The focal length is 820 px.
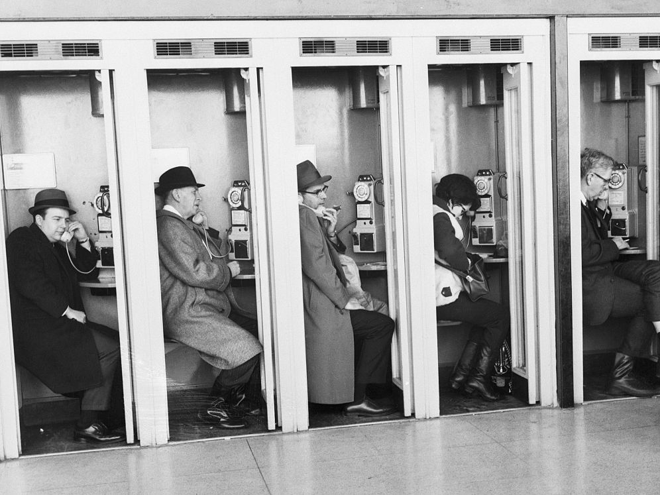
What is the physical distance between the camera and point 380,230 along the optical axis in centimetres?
498

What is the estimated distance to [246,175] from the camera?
4.87 metres

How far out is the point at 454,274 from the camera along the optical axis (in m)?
4.91

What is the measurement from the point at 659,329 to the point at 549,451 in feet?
4.57

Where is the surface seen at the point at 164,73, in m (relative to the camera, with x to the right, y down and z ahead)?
(-0.95, -1.00, 4.67)

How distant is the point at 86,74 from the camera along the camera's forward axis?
4498mm

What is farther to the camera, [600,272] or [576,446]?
[600,272]

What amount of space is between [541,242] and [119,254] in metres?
2.35

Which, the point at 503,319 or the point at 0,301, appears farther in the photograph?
the point at 503,319

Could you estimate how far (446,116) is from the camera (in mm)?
5224

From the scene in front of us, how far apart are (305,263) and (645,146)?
2.30 metres

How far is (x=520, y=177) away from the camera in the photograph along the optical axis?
15.6 ft

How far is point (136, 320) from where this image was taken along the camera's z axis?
4.27 meters

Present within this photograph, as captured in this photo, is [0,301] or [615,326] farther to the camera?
[615,326]

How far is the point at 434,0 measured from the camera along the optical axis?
14.6ft

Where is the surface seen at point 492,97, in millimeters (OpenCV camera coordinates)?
(984, -905, 4947)

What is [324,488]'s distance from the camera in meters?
3.65

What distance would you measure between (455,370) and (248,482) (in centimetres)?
177

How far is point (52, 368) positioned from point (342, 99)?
2.35 metres

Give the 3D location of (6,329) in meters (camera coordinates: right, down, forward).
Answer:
(-1.64, 0.41, 4.15)

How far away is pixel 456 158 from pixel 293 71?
1.16 meters
